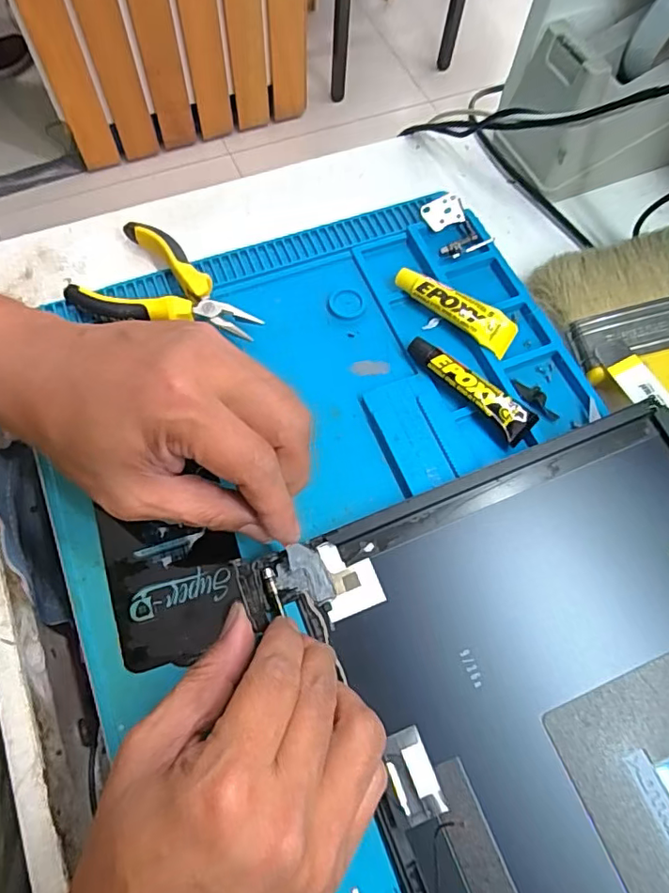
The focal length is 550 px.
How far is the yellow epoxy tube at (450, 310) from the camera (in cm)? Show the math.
Endpoints: (401, 268), (510, 344)
True span ~ 8.4 cm
Span in pixels = sqrt((510 - 401)**2 + (344 - 268)**2) = 133 px
Distance = focal length * true span / span in pixels = 550 * 8.4 / 133 = 34.7 cm
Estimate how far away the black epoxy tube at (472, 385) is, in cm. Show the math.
Endpoints: (416, 337), (526, 434)
True span ~ 8.7 cm
Span in pixels = sqrt((526 - 416)**2 + (434 - 337)**2) = 147 px
Distance = focal length * true span / span in pixels = 550 * 8.7 / 147 = 32.6 cm
